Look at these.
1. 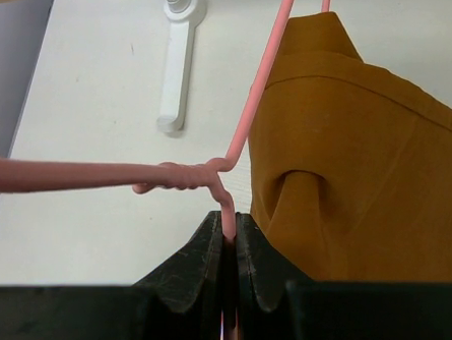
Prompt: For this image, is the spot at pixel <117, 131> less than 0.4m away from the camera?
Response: Nope

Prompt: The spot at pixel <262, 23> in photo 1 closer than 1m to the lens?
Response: Yep

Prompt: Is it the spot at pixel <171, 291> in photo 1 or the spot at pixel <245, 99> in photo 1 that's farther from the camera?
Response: The spot at pixel <245, 99> in photo 1

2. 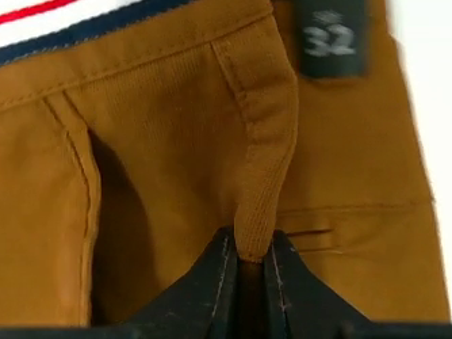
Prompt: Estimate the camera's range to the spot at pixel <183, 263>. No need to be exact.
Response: Approximately 0.15m

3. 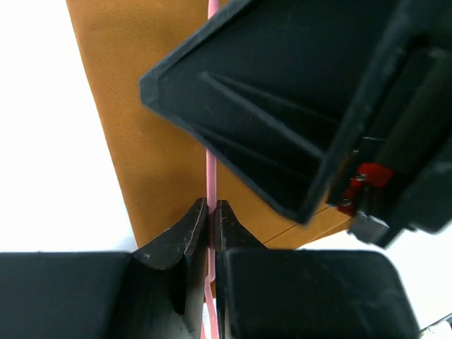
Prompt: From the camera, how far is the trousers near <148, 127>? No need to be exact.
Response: Approximately 0.16m

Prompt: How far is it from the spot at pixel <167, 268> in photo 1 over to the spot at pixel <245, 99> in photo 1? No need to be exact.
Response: Approximately 0.45m

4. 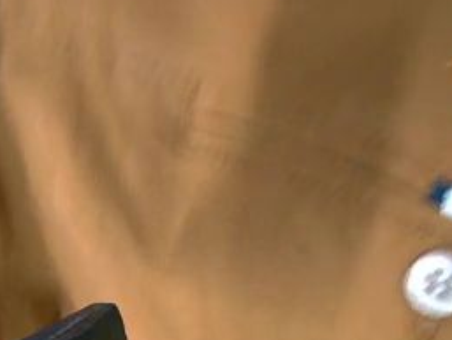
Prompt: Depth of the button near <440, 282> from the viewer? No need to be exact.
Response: Approximately 0.15m

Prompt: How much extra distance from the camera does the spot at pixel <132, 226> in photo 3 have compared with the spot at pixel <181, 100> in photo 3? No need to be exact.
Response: Approximately 0.06m

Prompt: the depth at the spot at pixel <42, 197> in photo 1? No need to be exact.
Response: Approximately 0.63m

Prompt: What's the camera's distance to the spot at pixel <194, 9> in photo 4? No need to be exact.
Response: Approximately 0.16m

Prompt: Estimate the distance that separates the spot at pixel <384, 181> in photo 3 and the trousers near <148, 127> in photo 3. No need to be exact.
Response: Approximately 0.13m

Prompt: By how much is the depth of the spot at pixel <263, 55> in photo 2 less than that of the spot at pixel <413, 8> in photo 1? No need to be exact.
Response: 0.32m

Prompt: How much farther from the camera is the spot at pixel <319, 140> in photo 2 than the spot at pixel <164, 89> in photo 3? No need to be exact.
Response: 0.05m

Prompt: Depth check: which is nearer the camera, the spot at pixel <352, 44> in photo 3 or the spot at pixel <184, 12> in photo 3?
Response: The spot at pixel <352, 44> in photo 3

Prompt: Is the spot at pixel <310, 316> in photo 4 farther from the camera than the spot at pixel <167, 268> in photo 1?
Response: Yep

